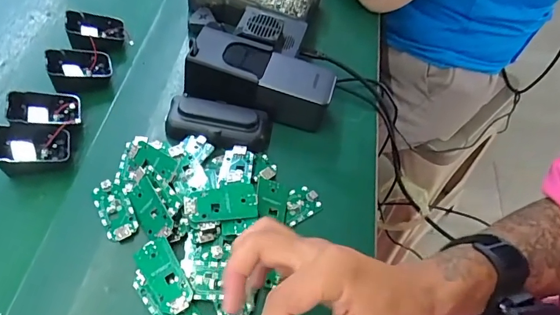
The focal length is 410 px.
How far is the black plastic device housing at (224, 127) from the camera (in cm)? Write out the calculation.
Endpoints: (166, 115), (270, 136)
Physical span ≈ 11.1 cm
Span in pixels = sqrt((270 - 166)^2 + (136 - 115)^2) = 106 px
Distance = focal length * physical span / span in pixels = 410 * 11.1 / 106 = 42.9 cm
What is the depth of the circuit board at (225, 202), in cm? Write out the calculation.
Endpoints: (184, 206), (257, 197)
Physical span ≈ 6.6 cm
Span in pixels = sqrt((257 - 184)^2 + (206 - 197)^2) = 74 px
Distance = focal length * physical span / span in pixels = 410 * 6.6 / 74 = 36.6 cm
